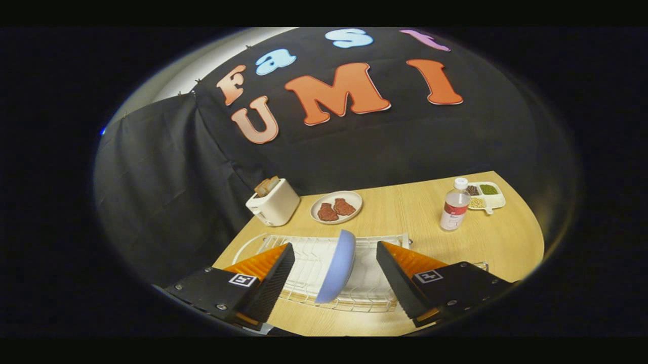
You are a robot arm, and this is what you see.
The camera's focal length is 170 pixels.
1. Looking at this photo, is the white toaster farther from the camera than the spot at pixel column 387, row 297?
yes
